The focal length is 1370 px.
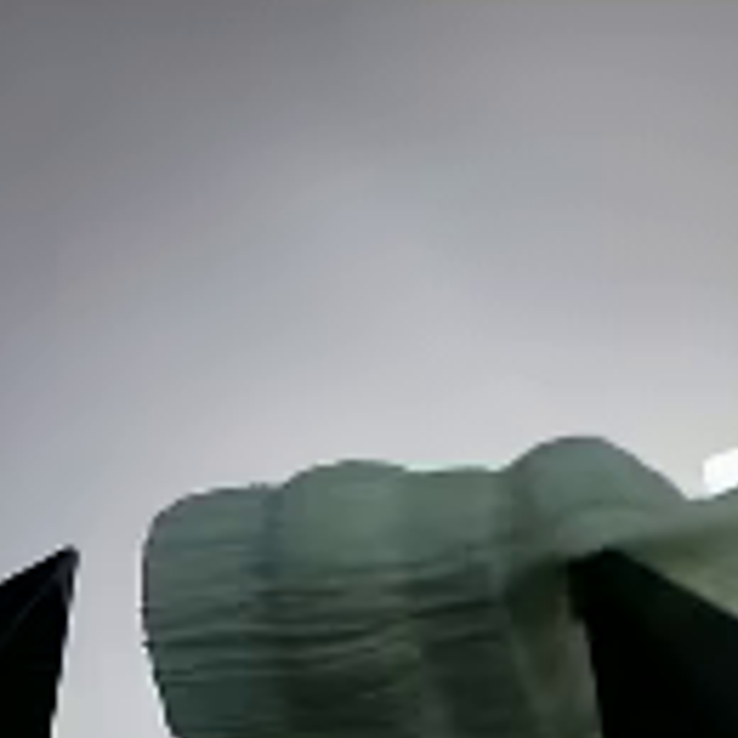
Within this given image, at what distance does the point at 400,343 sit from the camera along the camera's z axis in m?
0.380

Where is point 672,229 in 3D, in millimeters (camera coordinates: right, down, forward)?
(83, -38, 382)

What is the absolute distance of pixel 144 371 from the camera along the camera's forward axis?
0.388m

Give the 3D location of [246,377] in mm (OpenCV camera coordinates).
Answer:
(-34, 2, 383)

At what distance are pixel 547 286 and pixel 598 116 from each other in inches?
2.21

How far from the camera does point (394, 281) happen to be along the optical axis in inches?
15.28

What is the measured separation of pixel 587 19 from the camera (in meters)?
0.413

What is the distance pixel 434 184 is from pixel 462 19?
5.7 cm

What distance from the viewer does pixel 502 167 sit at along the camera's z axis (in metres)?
0.397

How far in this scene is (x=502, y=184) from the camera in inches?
15.56

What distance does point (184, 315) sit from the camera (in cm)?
39.3

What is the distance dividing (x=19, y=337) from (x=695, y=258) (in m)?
0.194

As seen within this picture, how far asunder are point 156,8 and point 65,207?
0.073m

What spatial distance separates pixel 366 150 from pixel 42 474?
134mm

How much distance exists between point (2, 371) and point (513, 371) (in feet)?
0.485

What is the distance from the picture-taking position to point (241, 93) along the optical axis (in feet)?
1.376

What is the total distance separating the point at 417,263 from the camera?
38.9 centimetres

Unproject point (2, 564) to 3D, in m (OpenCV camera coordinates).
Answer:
(-0.101, 0.054, 0.370)
